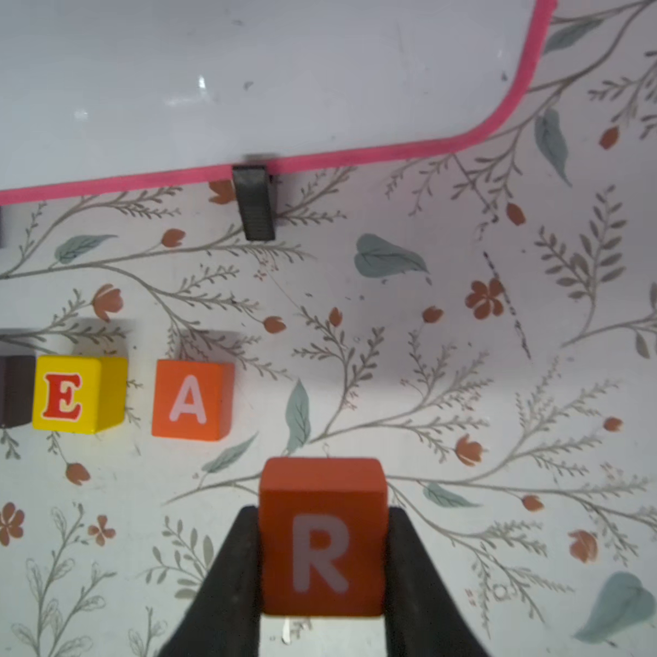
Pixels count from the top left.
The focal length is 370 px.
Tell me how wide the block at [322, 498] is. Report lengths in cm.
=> 2.7 centimeters
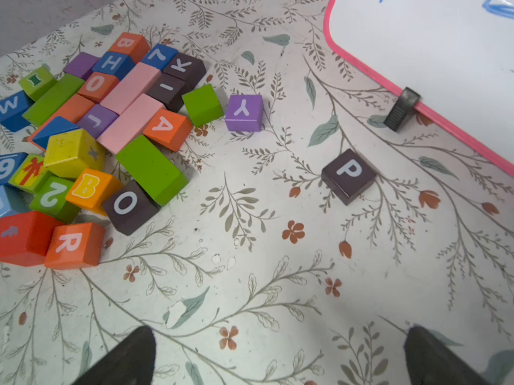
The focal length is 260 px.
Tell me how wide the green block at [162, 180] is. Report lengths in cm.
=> 2.9 centimeters
